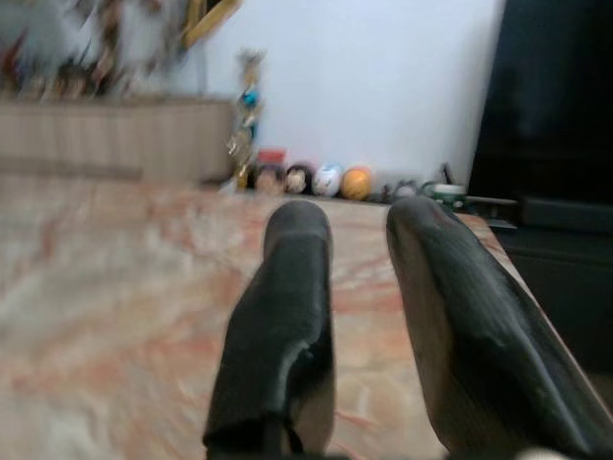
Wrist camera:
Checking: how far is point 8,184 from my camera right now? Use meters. The camera is 0.861 meters from point 8,184.
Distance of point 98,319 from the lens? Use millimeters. About 392 millimeters.
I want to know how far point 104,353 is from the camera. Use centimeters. Estimated at 34.2 centimeters.
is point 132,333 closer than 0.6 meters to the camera Yes
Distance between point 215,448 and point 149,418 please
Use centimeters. ~25.6 centimeters
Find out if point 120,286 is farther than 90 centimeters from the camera No
